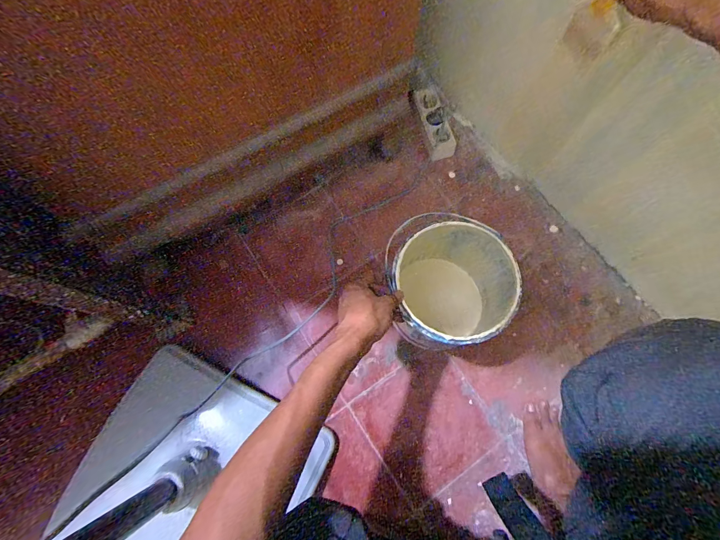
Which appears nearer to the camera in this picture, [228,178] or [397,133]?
[228,178]

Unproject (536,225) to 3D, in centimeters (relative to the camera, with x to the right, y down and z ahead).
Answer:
(34.1, -8.6, 67.2)

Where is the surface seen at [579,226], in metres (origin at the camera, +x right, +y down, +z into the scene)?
(0.415, -0.082, 0.660)

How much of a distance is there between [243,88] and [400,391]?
0.57m

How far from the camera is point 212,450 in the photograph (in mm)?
490

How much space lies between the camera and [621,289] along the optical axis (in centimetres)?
63.3

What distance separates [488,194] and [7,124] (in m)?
0.68

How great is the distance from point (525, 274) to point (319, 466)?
0.49 metres

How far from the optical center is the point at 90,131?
36.7 centimetres

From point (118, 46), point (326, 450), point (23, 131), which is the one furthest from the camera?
point (326, 450)

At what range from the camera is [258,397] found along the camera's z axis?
22.34 inches

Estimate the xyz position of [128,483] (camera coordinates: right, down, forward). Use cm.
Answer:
(-27.3, 25.2, 41.0)

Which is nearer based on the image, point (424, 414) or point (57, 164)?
point (57, 164)

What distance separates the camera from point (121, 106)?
406 mm

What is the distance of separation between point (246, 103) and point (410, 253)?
0.37 metres

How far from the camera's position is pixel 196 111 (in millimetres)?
509

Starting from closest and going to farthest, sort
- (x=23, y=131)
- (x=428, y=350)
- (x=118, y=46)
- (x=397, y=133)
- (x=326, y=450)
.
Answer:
(x=23, y=131), (x=118, y=46), (x=326, y=450), (x=428, y=350), (x=397, y=133)

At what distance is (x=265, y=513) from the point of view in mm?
265

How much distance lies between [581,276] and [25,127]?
791 millimetres

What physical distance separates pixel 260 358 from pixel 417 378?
0.894 feet

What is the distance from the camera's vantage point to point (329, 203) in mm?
670

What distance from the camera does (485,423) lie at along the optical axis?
584mm

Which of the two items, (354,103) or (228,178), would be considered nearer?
(228,178)
